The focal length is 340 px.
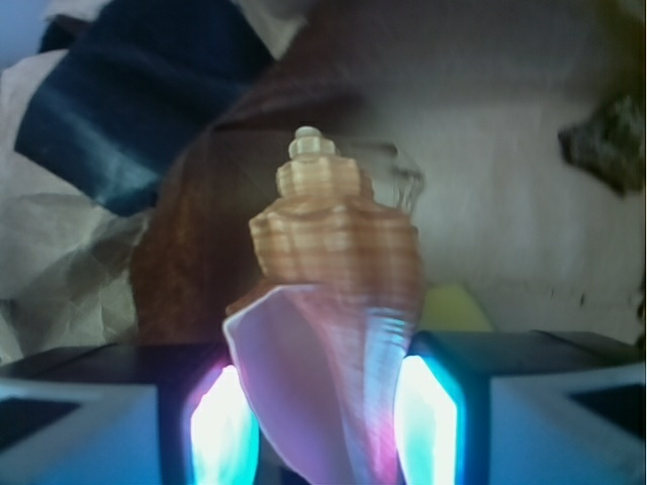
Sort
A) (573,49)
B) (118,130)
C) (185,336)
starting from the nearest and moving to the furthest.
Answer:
(118,130), (573,49), (185,336)

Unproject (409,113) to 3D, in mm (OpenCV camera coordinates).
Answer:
(42, -54, 134)

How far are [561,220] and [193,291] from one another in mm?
162

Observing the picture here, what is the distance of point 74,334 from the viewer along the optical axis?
6.0 cm

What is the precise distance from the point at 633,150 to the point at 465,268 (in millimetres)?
83

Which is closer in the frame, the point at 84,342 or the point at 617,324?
the point at 84,342

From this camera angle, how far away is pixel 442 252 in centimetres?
13.7

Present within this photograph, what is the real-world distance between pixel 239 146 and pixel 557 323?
6.13 inches

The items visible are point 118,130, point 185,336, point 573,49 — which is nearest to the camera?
point 118,130

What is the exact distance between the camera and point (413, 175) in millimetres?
136

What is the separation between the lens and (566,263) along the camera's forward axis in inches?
5.07

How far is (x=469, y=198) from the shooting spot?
5.24 inches

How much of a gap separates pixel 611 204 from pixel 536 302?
4.9 centimetres

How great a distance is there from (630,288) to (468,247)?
0.07 metres

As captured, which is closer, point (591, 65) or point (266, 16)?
point (266, 16)

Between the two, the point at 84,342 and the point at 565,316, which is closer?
the point at 84,342

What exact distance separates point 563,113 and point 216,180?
0.482ft

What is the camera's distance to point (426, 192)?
0.14 meters

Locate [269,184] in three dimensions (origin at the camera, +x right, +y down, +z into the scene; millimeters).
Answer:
(-17, -28, 148)

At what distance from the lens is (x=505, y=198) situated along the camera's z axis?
0.13 metres

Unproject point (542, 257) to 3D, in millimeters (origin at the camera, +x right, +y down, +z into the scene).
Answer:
(95, 4, 130)

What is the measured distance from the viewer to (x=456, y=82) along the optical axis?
126mm

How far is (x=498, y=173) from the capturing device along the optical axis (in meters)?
0.13
